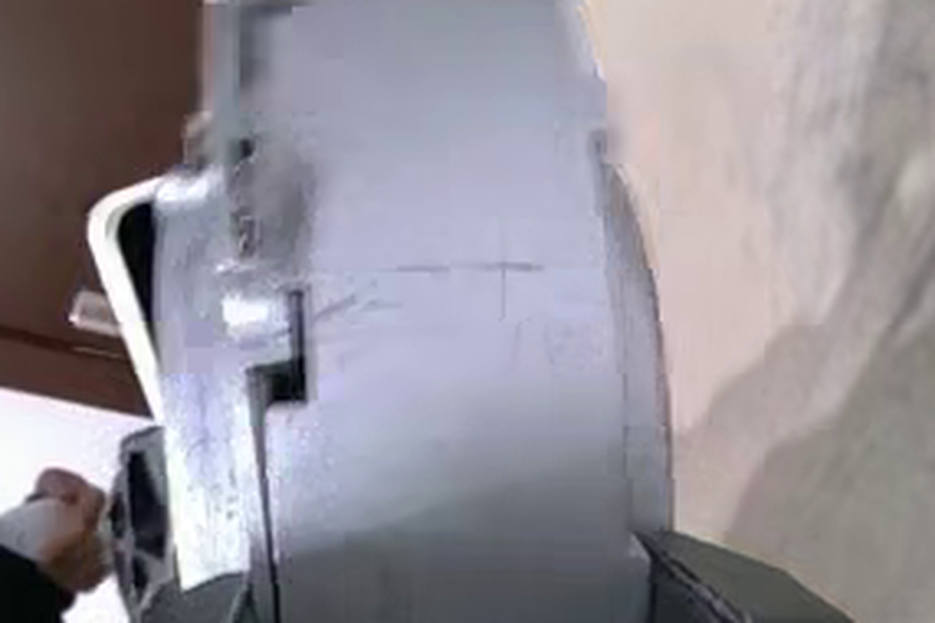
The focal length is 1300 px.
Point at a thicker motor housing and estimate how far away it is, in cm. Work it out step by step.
Location: (460, 447)
Endpoints: (167, 472), (665, 441)
Apparent span = √((665 - 167)² + (472 - 441)²) = 499 px
Actual span ≈ 3.8 cm
Depth = focal length · actual span / apparent span = 1300 · 3.8 / 499 = 9.9 cm
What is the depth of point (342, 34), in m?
0.106
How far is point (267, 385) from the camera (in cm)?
9.5
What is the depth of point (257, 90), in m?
0.103
